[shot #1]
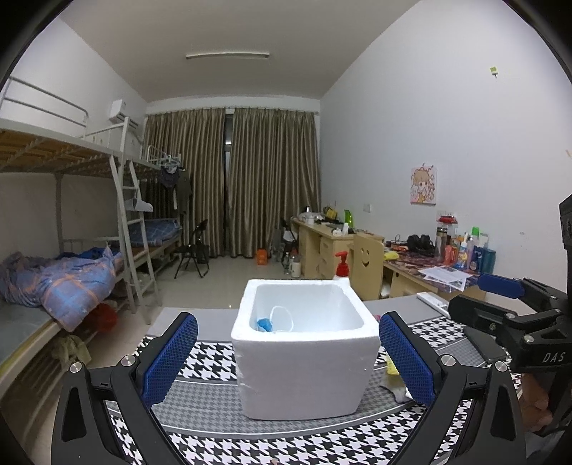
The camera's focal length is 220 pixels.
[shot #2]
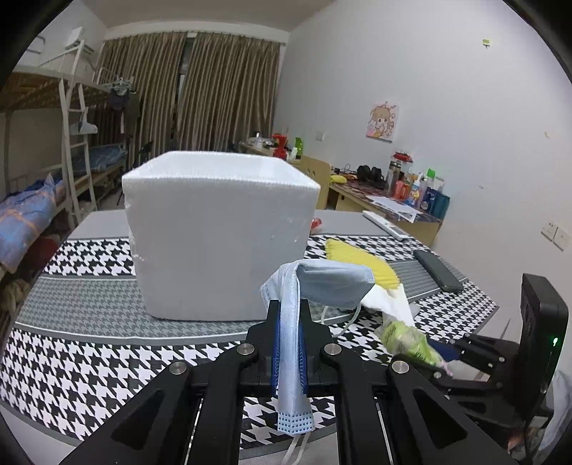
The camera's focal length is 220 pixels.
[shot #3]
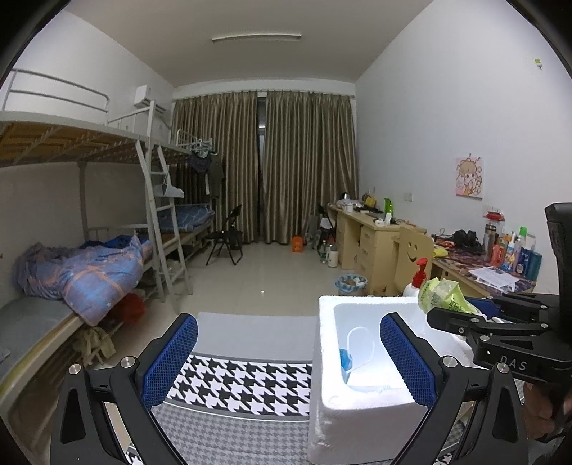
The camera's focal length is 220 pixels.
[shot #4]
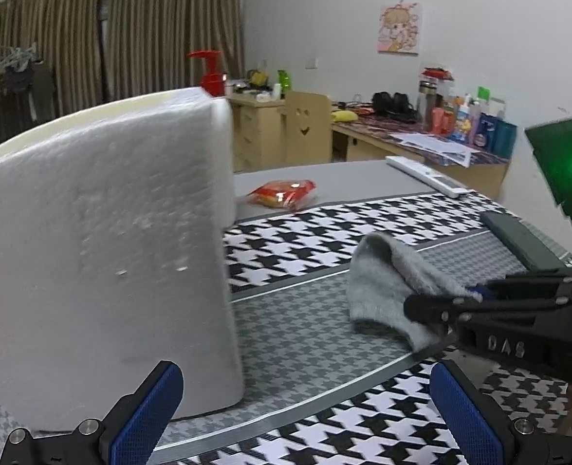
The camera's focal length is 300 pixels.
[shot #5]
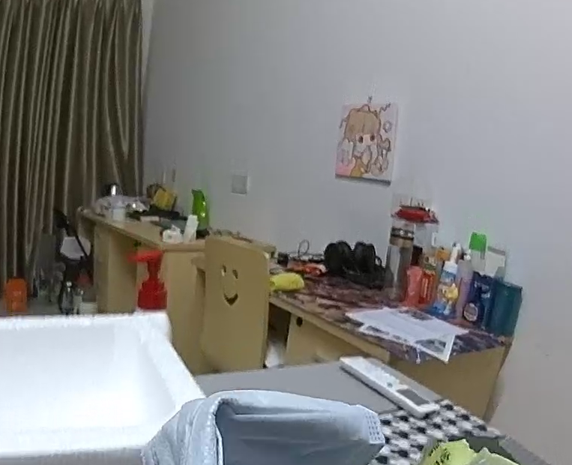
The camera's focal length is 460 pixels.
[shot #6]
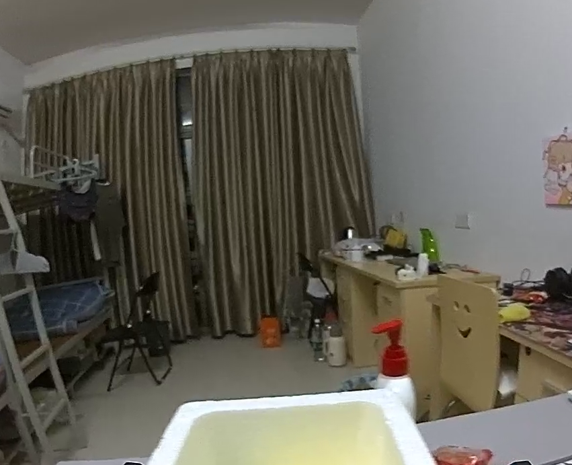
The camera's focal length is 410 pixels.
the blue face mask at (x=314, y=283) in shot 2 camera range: 0.13 meters
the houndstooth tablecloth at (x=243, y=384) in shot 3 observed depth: 0.30 meters
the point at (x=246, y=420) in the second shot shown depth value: 0.14 meters
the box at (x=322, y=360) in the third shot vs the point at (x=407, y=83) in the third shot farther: the point at (x=407, y=83) in the third shot
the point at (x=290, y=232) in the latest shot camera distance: 3.93 meters
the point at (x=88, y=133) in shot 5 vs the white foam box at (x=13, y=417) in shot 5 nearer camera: the white foam box at (x=13, y=417) in shot 5
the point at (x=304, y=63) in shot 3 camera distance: 2.86 meters
